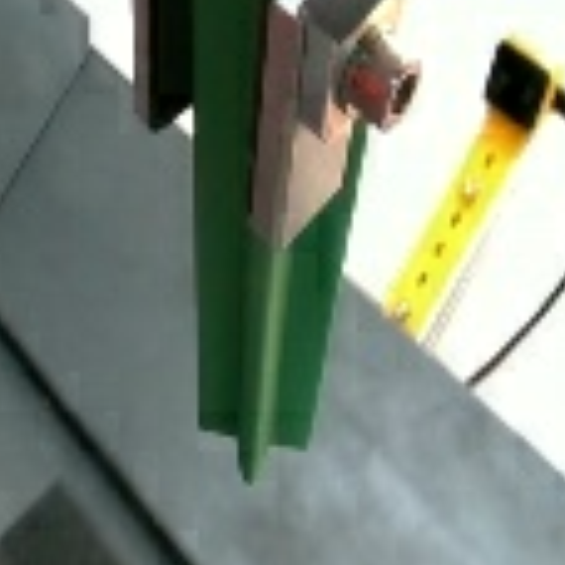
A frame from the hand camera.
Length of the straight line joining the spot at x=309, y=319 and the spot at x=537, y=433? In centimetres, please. 43.4 centimetres
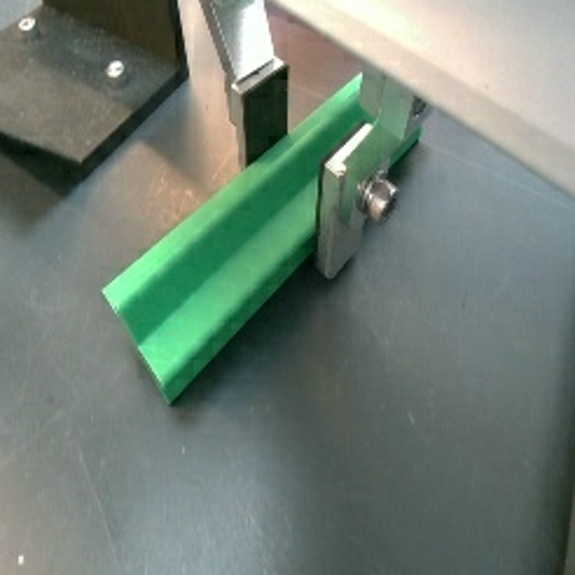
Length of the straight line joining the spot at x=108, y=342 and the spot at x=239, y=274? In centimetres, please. 5.1 centimetres
